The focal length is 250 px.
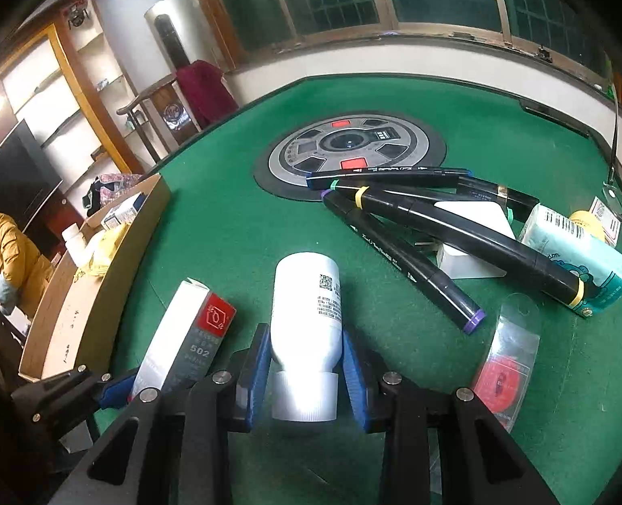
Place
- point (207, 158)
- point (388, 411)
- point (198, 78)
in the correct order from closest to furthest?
point (388, 411) → point (207, 158) → point (198, 78)

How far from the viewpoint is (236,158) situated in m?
0.334

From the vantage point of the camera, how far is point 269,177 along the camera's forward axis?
26.1 cm

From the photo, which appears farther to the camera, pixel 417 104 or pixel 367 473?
pixel 417 104

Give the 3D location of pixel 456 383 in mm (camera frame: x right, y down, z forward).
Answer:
(73, 63, 94)

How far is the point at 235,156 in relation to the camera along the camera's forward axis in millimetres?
341

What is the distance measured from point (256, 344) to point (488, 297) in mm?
130

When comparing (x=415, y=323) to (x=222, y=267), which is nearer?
(x=415, y=323)

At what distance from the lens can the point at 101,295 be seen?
0.159 meters

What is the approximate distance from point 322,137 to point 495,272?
10.05 inches

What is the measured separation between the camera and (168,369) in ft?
0.339

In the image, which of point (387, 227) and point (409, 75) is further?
point (409, 75)

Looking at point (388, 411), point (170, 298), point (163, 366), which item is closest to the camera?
point (388, 411)

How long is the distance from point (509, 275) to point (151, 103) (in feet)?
4.478

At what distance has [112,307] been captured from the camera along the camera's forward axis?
0.171 meters

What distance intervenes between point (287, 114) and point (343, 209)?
0.339 meters

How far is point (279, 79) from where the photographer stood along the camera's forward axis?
4.762 ft

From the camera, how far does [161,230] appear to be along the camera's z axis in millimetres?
264

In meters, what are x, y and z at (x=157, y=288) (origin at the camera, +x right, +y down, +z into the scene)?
(-0.141, 0.032, 0.196)

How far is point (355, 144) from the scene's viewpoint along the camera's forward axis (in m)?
0.264

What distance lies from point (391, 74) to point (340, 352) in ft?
2.205

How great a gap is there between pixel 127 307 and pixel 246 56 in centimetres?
201.4

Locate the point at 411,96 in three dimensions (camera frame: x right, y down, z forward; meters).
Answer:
(0.184, -0.287, 0.362)
